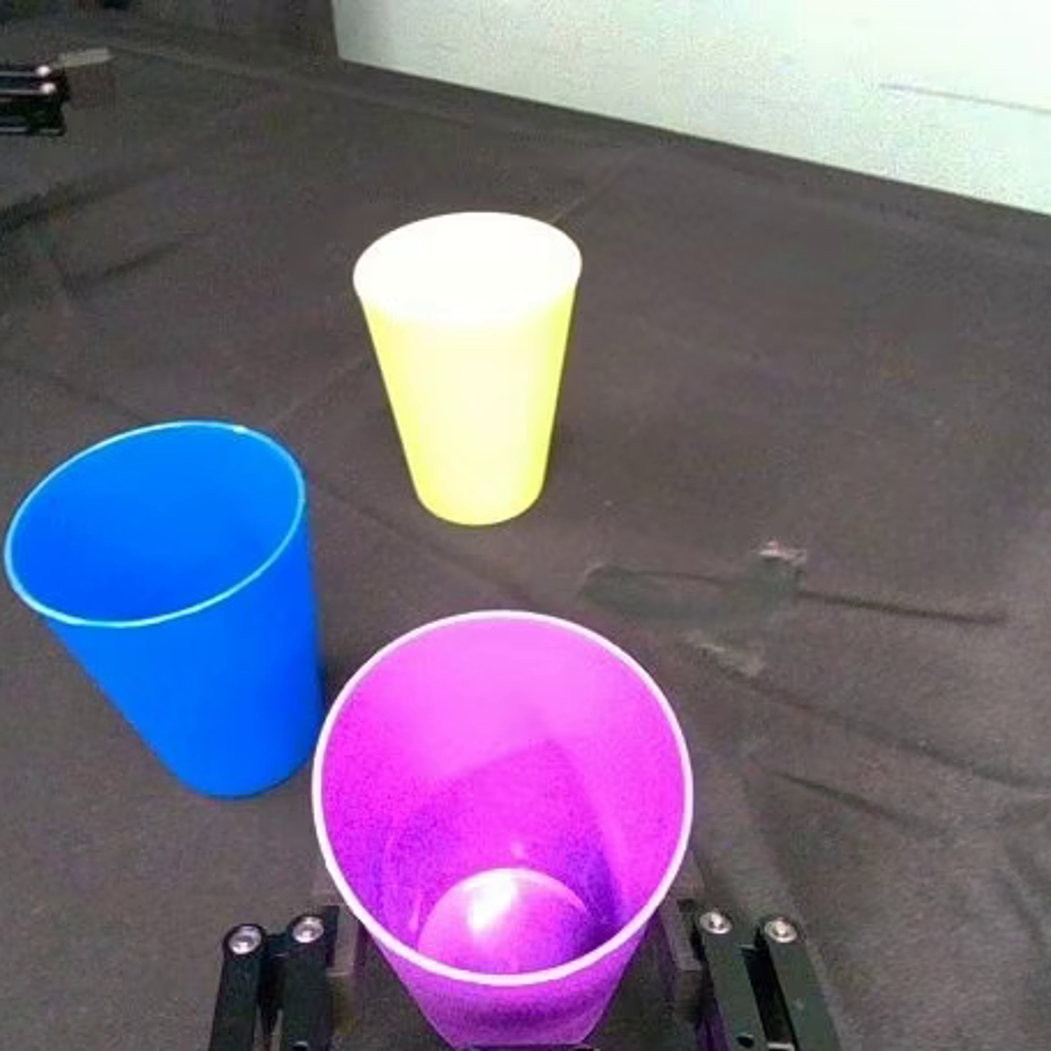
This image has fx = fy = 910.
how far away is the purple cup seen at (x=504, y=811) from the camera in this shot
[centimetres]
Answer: 18.9 centimetres
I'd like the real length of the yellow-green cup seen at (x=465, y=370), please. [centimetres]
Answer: 9.4 centimetres
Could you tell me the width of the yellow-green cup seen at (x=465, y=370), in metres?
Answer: 0.055 metres
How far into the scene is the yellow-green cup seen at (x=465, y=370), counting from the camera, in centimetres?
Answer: 24.9 centimetres
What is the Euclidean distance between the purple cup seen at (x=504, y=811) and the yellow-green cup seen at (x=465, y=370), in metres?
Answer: 0.121 metres
